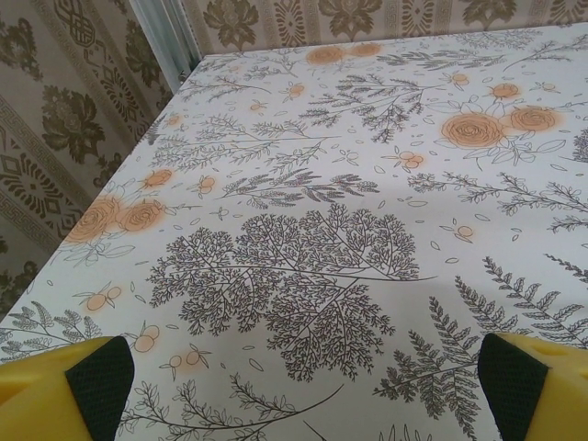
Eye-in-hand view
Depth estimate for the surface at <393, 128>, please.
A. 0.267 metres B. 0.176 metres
A.
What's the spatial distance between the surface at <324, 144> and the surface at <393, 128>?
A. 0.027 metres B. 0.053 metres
B.
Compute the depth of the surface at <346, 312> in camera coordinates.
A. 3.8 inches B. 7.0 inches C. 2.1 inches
B.
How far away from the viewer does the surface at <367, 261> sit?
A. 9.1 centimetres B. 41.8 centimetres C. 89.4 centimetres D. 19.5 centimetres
D.
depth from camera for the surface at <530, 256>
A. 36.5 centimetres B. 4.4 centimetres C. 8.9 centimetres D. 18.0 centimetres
D.
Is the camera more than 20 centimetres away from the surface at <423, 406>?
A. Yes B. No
B.
